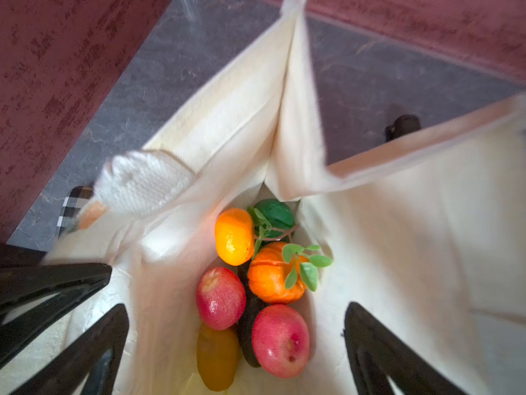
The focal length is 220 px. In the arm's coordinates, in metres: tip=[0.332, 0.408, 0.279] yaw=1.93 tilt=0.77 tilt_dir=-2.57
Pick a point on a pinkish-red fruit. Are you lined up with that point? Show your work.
Pinkish-red fruit: at (220, 288)
Where the gripper would land, going straight down: (259, 282)
Gap right in the image ≈ -0.044 m
Gap up in the image ≈ -0.006 m
Image right, in the arm's axes = (cos(yaw), sin(yaw)) = (cos(1.93), sin(1.93)) = (-0.352, 0.936)
Image up, in the arm's axes = (-sin(yaw), cos(yaw)) = (-0.936, -0.352)
Move = gap right × image right + gap up × image up = -0.044 × (-0.352, 0.936) + (-0.006) × (-0.936, -0.352) = (0.021, -0.039) m
New position = tip + move = (0.332, 0.408) + (0.021, -0.039) = (0.353, 0.369) m
Length of the move = √(0.021² + (-0.039)²) = 0.044 m
Lined up (within 0.02 m)? 0.044 ≥ 0.02, so no
